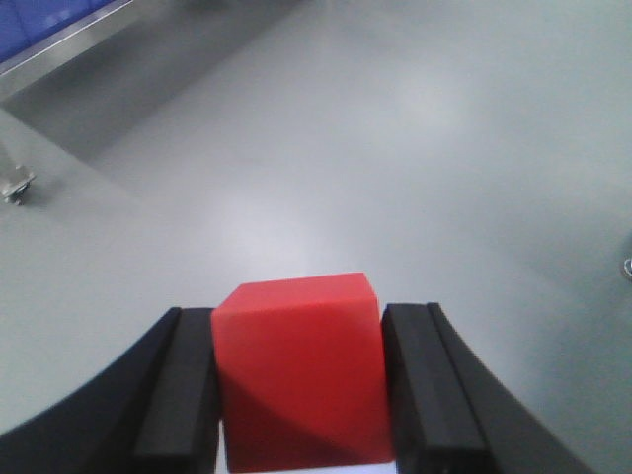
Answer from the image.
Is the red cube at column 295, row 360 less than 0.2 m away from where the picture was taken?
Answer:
yes
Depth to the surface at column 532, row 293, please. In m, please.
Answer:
1.24 m
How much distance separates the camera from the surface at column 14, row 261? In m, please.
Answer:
1.23 m
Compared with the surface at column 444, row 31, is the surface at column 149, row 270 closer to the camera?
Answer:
yes
